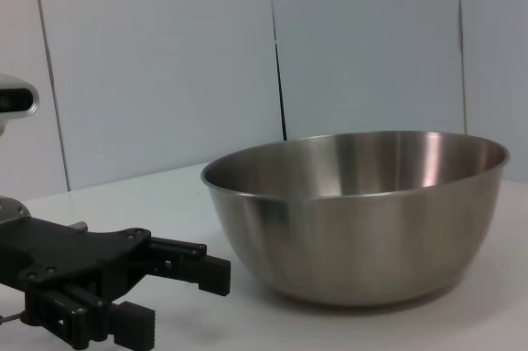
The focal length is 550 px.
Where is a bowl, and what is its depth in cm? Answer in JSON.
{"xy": [353, 218], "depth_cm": 34.8}
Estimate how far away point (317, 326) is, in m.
0.389
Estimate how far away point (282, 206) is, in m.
0.362
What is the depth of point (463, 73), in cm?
68.3
